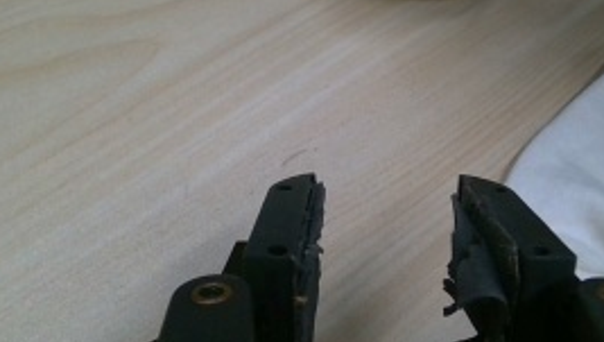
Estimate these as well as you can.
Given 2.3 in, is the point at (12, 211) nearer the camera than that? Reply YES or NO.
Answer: NO
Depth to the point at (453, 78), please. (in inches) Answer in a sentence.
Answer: The point at (453, 78) appears at a camera distance of 6.7 in.
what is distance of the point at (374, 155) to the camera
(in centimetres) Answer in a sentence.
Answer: In this image, the depth of the point at (374, 155) is roughly 15.0 cm.
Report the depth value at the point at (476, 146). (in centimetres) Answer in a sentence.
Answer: The point at (476, 146) appears at a camera distance of 15.5 cm.
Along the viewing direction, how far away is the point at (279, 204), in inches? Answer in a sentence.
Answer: The point at (279, 204) has a depth from the camera of 3.3 in.
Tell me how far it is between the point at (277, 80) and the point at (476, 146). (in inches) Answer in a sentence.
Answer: The distance of the point at (277, 80) from the point at (476, 146) is about 2.7 in.
